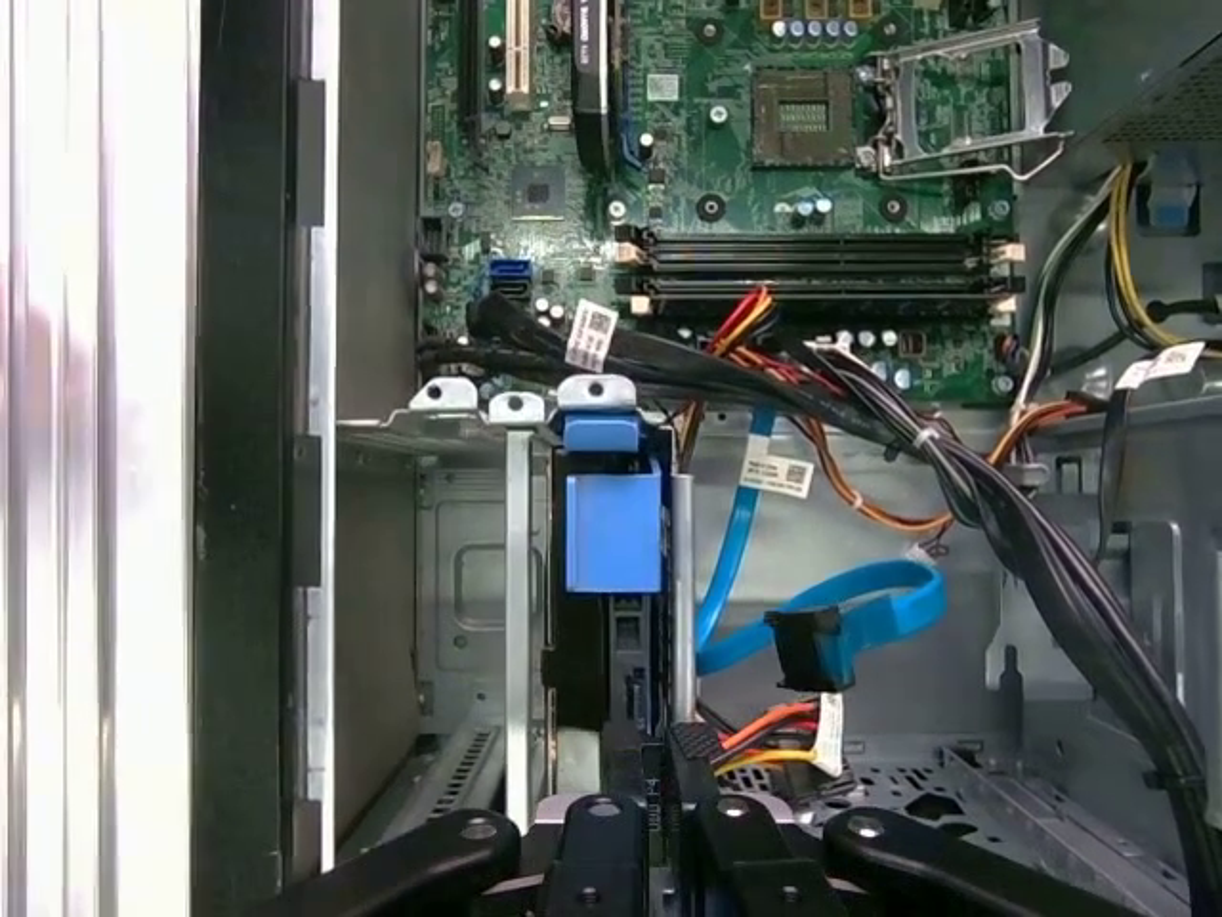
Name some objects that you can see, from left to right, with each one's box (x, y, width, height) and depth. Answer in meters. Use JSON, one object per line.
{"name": "green motherboard", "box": [422, 0, 592, 405], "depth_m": 0.313}
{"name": "black RAM slot", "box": [458, 0, 27, 145], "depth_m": 0.307}
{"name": "black RAM slot", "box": [617, 227, 385, 27], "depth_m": 0.297}
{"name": "black RAM slot", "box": [621, 277, 401, 55], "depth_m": 0.296}
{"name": "black RAM slot", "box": [640, 252, 351, 27], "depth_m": 0.303}
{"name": "black RAM slot", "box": [645, 246, 340, 20], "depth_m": 0.301}
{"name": "metal CPU socket bracket", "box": [857, 21, 216, 160], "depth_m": 0.308}
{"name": "yellow wire", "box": [1107, 164, 86, 184], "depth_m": 0.290}

